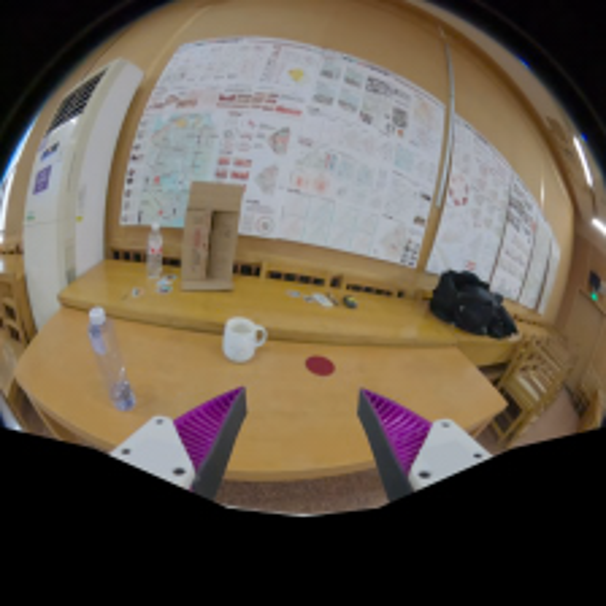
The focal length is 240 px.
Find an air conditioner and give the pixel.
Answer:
[77,150]

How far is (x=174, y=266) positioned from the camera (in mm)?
1013

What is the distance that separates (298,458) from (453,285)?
1.11m

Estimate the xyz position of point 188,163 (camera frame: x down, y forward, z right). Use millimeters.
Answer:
(-640, 857, -533)

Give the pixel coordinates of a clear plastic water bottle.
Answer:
[109, 355]

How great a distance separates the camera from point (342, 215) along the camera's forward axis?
43.35 inches

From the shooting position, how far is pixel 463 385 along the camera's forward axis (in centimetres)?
71.0

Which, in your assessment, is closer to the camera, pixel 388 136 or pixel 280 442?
pixel 280 442

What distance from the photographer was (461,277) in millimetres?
1087

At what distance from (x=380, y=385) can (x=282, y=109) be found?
3.956ft

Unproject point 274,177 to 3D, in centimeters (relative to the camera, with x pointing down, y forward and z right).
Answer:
(-56.8, 96.6, -13.1)

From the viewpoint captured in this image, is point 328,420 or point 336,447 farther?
point 328,420

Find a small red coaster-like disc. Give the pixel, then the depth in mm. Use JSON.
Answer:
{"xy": [320, 363], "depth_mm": 701}

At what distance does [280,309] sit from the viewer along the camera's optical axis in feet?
2.83

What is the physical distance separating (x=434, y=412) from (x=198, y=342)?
73.7 centimetres

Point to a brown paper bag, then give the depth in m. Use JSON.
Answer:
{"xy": [215, 228], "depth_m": 0.880}

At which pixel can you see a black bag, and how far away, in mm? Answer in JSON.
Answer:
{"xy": [472, 301], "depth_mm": 1012}

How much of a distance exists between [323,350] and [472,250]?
1386mm

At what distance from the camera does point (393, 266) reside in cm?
128.6

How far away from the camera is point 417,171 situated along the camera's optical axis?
1.05m

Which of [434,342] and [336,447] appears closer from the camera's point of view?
[336,447]

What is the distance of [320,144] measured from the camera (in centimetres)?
93.1

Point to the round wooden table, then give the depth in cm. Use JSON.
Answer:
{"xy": [285, 401], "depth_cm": 53.5}
